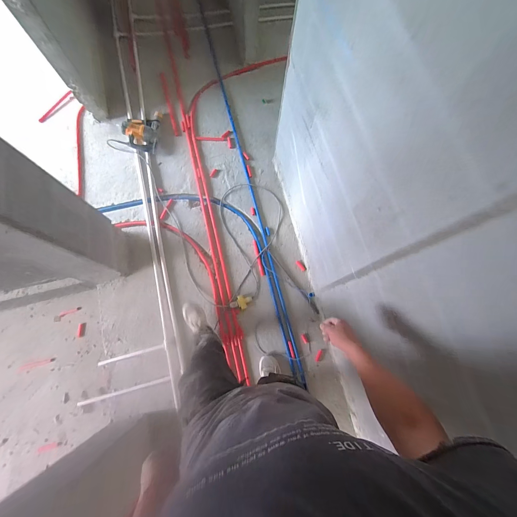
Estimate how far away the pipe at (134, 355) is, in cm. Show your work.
Opposite edges: (97, 364), (164, 346)
True size ≈ 40.1 cm
Size in pixels = √((164 - 97)² + (364 - 346)²) = 69 px
Focal length ≈ 250 px
Depth = focal length · true size / size in pixels = 250 · 40.1 / 69 = 145.3 cm
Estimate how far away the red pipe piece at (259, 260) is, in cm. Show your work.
Opposite edges: (254, 240), (262, 276)
True size ≈ 23.9 cm
Size in pixels = √((262 - 254)² + (276 - 240)²) = 37 px
Depth = focal length · true size / size in pixels = 250 · 23.9 / 37 = 161.5 cm
